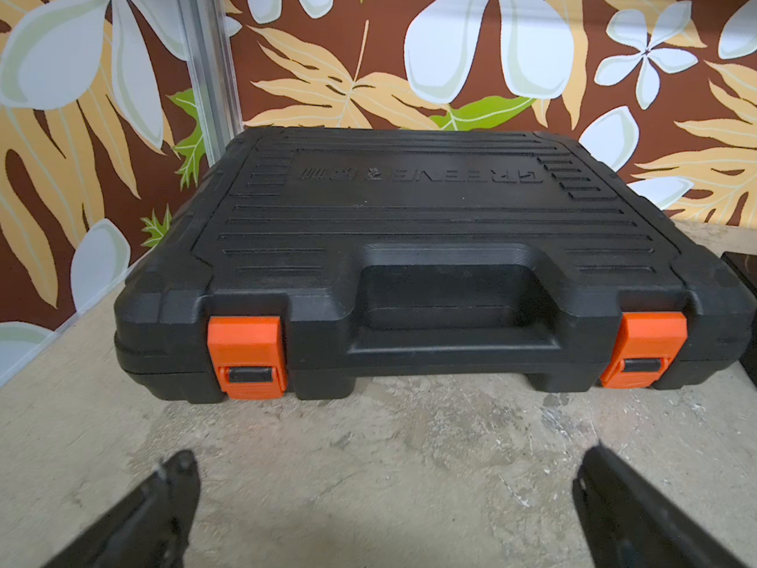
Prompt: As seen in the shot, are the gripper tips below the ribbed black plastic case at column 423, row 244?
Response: Yes.

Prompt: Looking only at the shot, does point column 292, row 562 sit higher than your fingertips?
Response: No.

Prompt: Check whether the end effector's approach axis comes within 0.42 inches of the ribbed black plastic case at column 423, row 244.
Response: No

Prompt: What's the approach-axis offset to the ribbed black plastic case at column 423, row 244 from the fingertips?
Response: 6.2 inches forward.

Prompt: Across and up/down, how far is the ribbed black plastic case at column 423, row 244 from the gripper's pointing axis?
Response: 0.7 inches right / 0.8 inches down.

